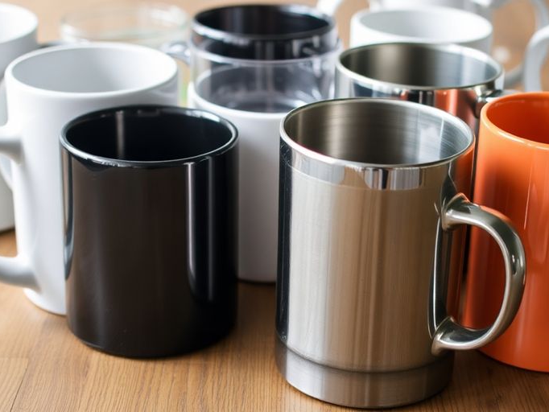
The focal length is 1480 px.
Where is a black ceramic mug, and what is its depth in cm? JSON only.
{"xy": [149, 229], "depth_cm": 62.9}
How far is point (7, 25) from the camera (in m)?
0.802
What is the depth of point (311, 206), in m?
0.602
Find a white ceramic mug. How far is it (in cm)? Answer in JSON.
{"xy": [38, 151], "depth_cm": 66.5}
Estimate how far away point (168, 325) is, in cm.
64.9
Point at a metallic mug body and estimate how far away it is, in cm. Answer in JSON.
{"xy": [378, 249], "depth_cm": 59.7}
